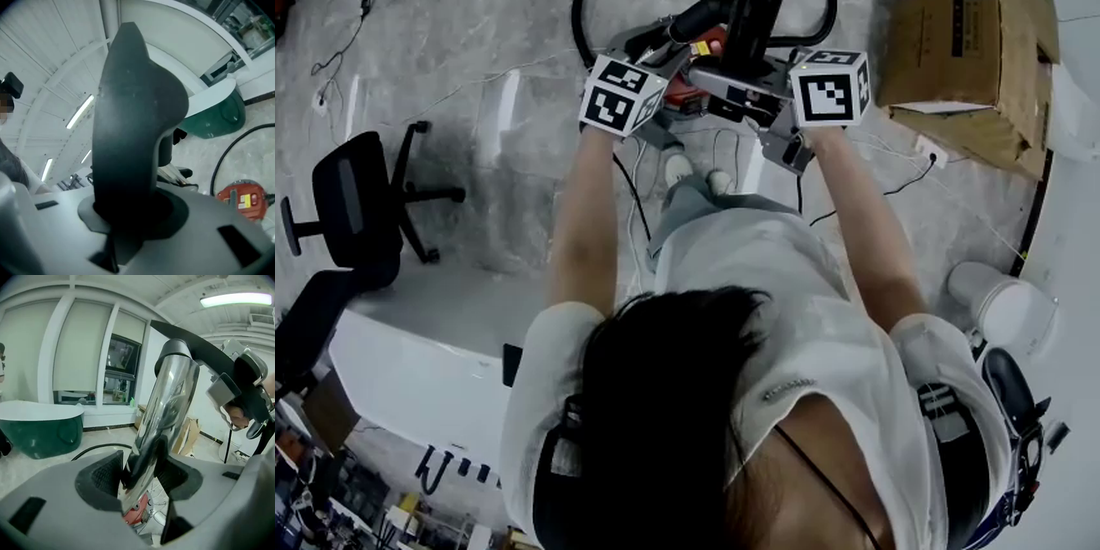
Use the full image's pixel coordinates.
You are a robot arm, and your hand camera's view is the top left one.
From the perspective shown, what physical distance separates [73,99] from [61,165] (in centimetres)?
325.3

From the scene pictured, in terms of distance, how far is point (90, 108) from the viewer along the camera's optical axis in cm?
263.5

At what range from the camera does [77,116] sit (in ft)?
6.145

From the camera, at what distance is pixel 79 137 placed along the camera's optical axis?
313.9cm

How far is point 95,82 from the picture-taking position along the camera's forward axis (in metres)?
1.972

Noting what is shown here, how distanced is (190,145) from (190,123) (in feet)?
1.736

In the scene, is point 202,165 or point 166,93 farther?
point 202,165

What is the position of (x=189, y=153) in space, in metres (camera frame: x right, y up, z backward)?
(0.886, -0.277, -1.242)

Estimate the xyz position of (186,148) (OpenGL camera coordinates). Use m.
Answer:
(0.922, -0.216, -1.404)

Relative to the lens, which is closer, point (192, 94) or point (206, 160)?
point (206, 160)

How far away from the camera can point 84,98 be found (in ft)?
6.589

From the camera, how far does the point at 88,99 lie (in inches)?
72.94

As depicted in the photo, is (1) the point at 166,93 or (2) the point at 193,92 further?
(2) the point at 193,92

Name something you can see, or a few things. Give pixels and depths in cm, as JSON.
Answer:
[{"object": "nozzle", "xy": [131, 118], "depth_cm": 5.8}]

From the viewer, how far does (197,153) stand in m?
1.101

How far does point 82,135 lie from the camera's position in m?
3.323

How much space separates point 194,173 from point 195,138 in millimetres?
716

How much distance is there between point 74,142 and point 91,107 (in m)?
1.711
